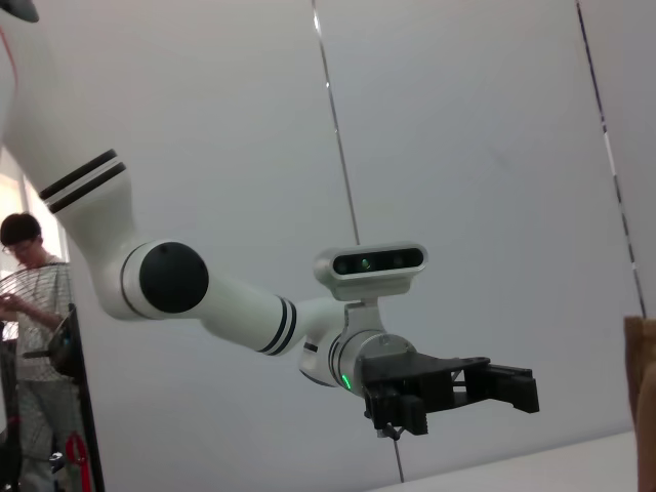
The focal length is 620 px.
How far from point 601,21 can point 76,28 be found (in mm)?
701

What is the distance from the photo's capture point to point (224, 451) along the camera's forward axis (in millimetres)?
828

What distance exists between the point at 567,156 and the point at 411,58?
258mm

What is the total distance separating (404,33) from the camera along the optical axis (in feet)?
2.816

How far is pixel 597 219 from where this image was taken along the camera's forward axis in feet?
2.890

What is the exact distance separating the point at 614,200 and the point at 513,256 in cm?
16.7

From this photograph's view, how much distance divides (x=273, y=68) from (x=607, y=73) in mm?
459

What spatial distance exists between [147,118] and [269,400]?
0.407 m

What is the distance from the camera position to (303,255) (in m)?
0.834

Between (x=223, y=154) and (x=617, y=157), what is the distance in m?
0.542

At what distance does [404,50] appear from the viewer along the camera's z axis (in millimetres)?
858

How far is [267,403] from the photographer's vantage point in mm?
838

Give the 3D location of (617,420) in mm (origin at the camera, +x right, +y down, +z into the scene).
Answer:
(397, 244, 880)

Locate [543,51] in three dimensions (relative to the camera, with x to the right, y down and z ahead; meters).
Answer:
(0.293, -0.275, 0.878)

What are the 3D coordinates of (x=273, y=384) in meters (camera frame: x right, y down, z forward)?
(-0.084, 0.186, 0.841)

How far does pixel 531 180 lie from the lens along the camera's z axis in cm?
87.4

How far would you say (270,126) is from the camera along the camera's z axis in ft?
2.735

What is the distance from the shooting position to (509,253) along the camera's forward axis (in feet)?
2.852
